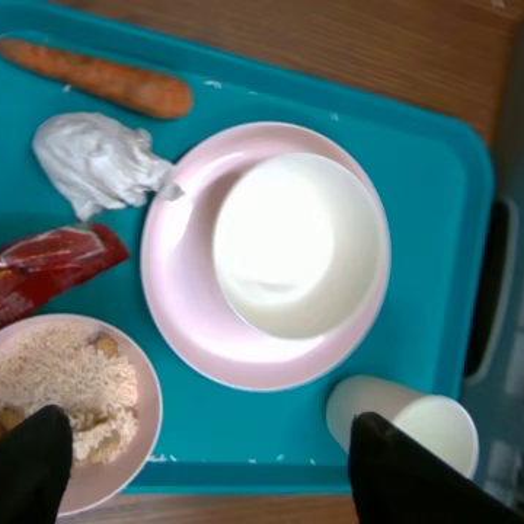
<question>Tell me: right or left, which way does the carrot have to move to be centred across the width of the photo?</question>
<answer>Right.</answer>
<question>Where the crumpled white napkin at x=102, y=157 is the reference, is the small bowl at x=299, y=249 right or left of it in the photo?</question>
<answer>Right.</answer>
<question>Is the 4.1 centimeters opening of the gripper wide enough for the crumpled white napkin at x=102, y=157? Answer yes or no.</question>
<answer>No.</answer>
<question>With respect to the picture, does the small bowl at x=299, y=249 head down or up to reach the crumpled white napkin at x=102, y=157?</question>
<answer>Up.</answer>
